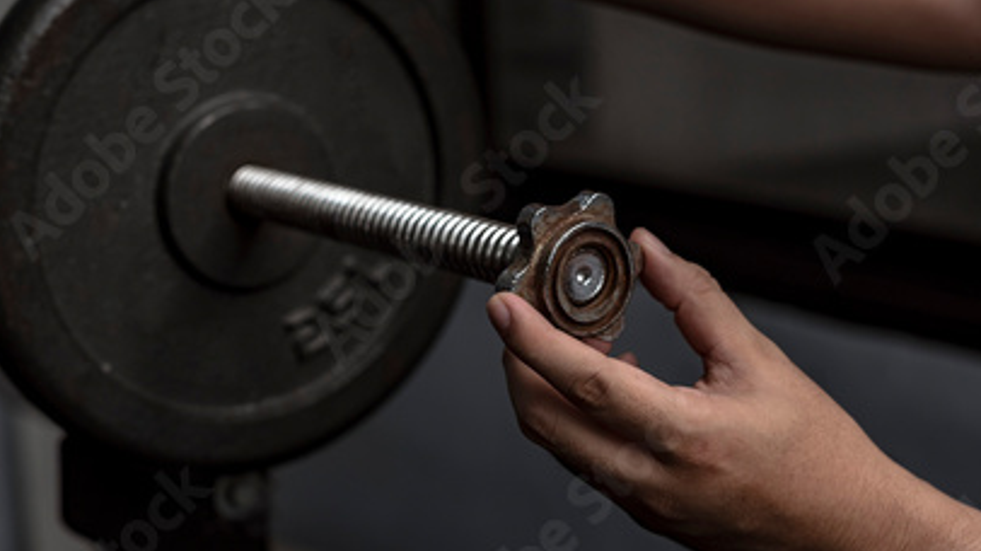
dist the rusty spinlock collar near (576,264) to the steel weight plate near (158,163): 25.6 centimeters
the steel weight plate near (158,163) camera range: 99.6 centimeters
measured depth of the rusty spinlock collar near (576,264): 82.8 centimeters
